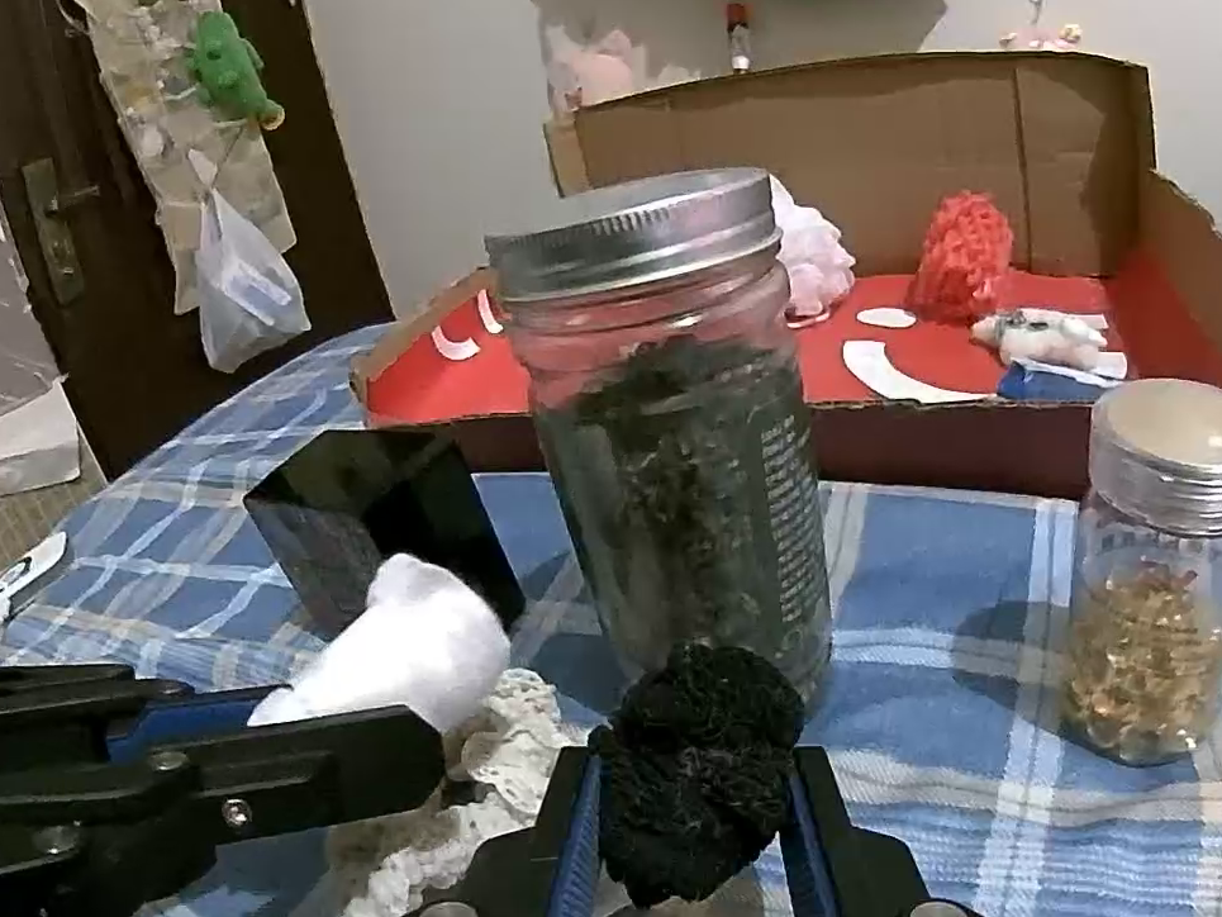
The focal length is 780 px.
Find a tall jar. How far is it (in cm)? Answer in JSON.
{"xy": [646, 304], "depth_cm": 12.7}
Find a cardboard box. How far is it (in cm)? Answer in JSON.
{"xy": [871, 138], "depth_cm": 40.5}
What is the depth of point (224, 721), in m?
0.124
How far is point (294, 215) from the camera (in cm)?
137.1
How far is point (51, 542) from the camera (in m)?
0.392
